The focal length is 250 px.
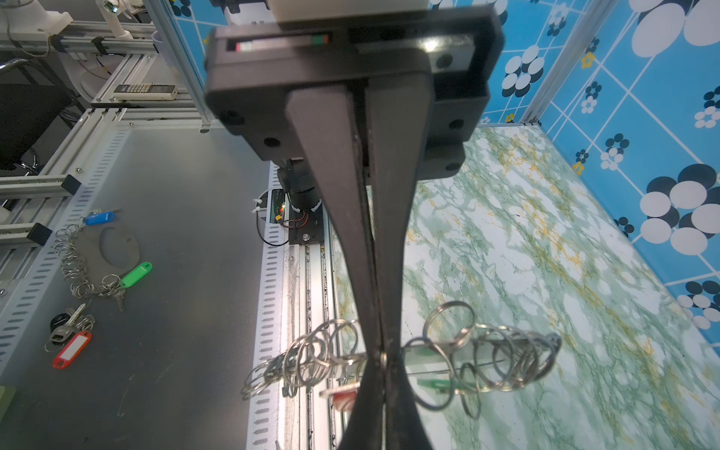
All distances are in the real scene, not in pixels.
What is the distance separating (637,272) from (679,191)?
187 mm

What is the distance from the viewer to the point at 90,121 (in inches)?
24.88

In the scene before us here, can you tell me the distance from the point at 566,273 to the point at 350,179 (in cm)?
63.3

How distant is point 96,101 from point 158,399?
753 millimetres

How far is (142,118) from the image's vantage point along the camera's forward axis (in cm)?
65.6

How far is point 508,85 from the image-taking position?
797mm

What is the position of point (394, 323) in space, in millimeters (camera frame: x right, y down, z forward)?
(5, 32, 81)

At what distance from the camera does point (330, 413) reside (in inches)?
14.61

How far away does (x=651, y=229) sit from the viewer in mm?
601

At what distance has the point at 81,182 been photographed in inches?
20.94

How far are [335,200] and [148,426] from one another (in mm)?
478

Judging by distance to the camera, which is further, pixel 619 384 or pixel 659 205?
pixel 659 205

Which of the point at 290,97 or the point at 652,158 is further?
the point at 652,158

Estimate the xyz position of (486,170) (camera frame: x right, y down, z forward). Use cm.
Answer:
(29.0, -12.3, 69.9)

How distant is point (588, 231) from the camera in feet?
2.024

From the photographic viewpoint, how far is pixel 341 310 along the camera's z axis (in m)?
0.452

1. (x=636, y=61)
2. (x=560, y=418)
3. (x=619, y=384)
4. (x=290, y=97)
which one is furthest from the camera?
(x=636, y=61)
